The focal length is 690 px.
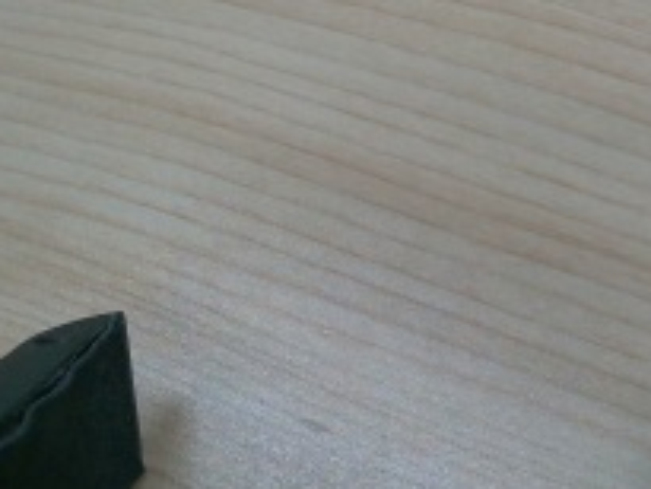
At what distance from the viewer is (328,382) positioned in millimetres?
101

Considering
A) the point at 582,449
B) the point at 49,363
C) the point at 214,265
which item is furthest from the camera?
the point at 214,265

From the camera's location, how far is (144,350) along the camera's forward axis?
0.347 ft

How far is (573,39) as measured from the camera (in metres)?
0.135

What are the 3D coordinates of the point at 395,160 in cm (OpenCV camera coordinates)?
(1.3, -1.5, 12.2)

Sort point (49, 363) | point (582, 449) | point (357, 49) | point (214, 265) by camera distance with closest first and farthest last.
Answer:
point (49, 363) < point (582, 449) < point (214, 265) < point (357, 49)

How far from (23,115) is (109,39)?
0.076 feet

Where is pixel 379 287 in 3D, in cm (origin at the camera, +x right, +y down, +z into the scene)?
(0.9, 0.7, 10.9)

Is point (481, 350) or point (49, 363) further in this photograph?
point (481, 350)

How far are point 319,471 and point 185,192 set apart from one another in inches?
2.12

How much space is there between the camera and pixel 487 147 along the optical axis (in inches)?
4.81

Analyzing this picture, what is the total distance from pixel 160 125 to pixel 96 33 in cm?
2.9

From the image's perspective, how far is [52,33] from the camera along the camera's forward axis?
146 mm

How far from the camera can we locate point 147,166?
0.411ft

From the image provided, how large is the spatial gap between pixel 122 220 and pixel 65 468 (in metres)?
0.057

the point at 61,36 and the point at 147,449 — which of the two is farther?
the point at 61,36

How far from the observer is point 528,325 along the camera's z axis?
10.3 centimetres

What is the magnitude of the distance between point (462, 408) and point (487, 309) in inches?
0.66

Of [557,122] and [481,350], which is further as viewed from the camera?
[557,122]

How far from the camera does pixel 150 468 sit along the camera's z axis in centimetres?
9.6

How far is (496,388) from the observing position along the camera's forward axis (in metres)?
0.098

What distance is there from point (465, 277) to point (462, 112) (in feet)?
0.114

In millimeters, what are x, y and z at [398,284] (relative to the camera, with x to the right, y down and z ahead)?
(12, 6, 109)
